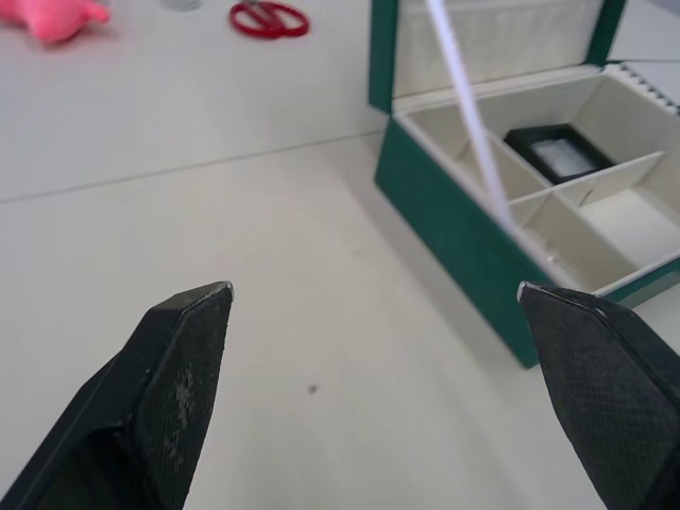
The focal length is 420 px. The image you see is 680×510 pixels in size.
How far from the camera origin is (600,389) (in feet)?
0.23

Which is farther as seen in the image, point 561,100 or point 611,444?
point 561,100

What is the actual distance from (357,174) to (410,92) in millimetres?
70

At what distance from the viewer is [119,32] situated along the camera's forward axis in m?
0.43

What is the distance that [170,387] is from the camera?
65 mm

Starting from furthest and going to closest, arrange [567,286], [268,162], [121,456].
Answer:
[268,162], [567,286], [121,456]

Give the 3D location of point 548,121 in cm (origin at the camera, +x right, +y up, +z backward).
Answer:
(18.1, 11.3, -35.9)

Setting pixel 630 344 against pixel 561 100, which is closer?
pixel 630 344

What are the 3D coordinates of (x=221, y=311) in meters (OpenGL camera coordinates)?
(-0.026, -0.013, -0.093)

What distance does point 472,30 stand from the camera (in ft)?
0.98

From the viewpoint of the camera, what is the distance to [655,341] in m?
0.07

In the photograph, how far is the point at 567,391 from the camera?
0.267 feet

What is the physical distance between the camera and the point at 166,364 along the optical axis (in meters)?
0.06

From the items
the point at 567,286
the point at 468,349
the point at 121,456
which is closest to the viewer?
the point at 121,456

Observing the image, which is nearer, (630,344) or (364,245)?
(630,344)

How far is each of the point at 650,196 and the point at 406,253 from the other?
0.23 meters

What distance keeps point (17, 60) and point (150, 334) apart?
0.45 m

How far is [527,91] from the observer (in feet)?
1.05

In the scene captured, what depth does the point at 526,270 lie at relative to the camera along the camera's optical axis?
0.683ft

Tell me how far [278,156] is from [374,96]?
91 millimetres

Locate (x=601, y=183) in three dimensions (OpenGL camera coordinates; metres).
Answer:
(0.198, 0.053, -0.313)

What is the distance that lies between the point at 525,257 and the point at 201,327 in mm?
175

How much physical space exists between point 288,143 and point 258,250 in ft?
0.37
